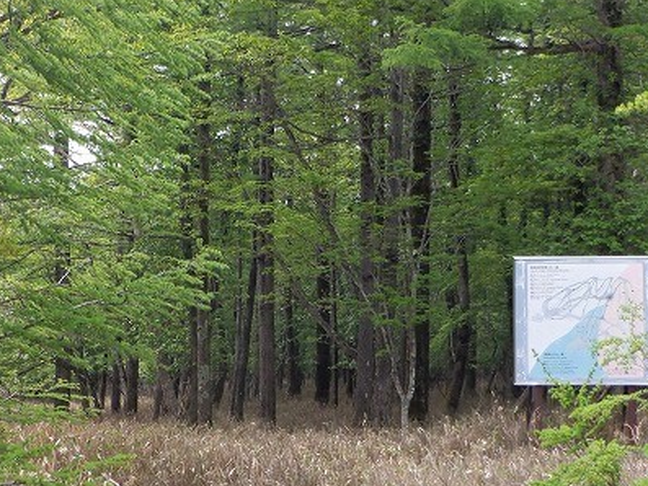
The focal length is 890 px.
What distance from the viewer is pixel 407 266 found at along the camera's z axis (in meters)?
17.1

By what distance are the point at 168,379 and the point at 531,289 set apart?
57.4 feet

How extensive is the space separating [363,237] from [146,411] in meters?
13.0

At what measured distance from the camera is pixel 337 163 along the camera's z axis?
18.4 metres

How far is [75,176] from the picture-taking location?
5.09m

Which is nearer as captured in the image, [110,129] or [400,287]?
[110,129]

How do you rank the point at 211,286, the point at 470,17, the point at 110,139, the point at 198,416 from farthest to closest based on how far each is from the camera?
1. the point at 211,286
2. the point at 198,416
3. the point at 470,17
4. the point at 110,139

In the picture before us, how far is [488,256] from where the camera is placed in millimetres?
18790

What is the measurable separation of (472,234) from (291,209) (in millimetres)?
4160

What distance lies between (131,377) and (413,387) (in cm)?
756

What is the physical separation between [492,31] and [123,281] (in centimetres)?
1225

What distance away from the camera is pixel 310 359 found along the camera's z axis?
40396 millimetres

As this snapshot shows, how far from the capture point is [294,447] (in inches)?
446

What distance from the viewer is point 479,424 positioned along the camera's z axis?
39.6ft

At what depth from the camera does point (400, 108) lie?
15481mm

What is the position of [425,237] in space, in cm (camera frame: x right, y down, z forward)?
(191, -10, 1674)

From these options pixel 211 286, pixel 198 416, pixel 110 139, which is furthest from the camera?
pixel 211 286

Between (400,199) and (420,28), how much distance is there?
3.22m

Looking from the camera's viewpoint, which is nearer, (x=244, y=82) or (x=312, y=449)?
(x=312, y=449)

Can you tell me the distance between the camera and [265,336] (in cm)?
1969

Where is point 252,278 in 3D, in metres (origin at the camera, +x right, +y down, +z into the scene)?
(-1.98, 0.98, 24.50)

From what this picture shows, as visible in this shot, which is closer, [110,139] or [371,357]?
[110,139]

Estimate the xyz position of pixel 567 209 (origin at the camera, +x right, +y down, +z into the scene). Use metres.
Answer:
(5.09, -0.70, 18.56)
